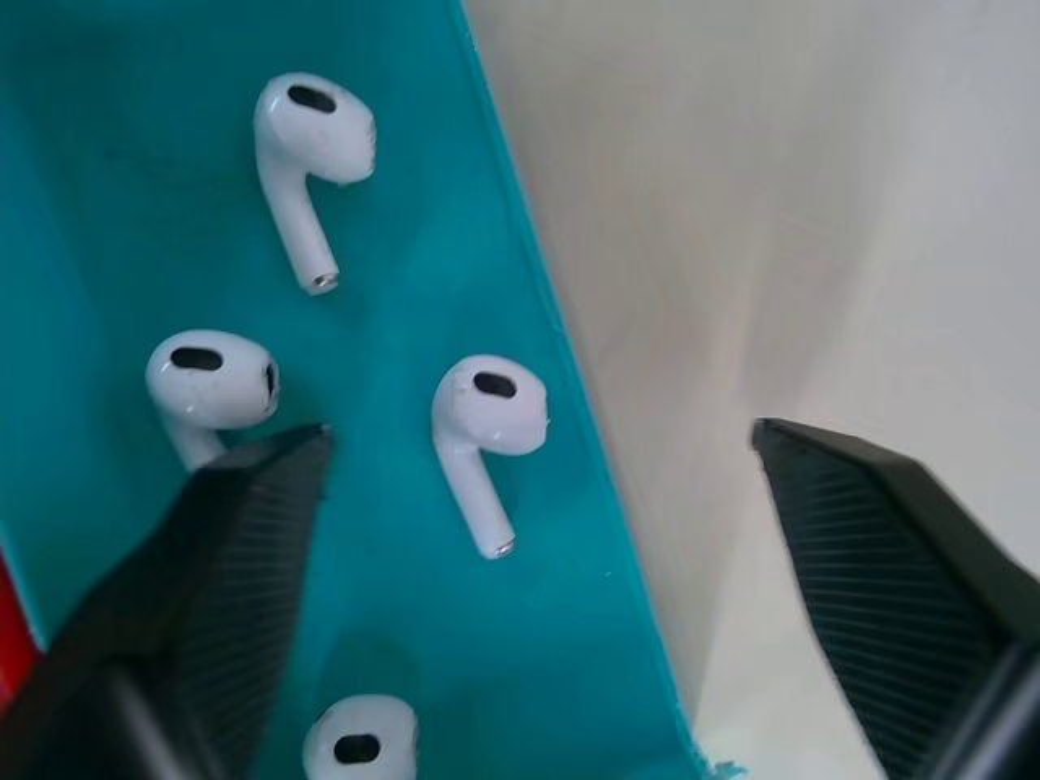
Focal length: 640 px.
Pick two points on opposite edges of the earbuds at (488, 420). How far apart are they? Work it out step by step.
Real size ≈ 3.0 cm
Opposite edges: (461, 513), (507, 359)
Apparent size = √((507 - 461)² + (513 - 359)²) = 161 px
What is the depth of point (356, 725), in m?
0.113
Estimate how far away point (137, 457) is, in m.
0.116
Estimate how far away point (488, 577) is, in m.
0.125
